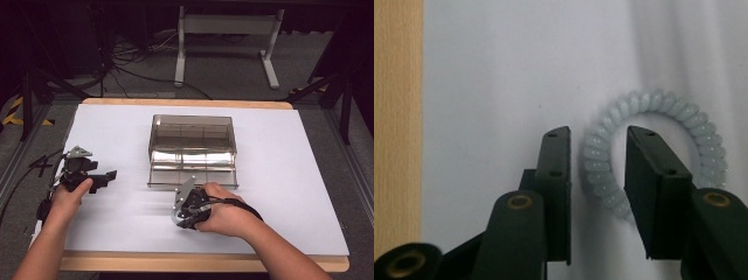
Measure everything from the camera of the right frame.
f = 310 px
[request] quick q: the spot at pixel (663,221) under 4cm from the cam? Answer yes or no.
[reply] No.
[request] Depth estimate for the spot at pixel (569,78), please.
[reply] 12.6cm.
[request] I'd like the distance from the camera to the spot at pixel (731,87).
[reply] 12.1cm.
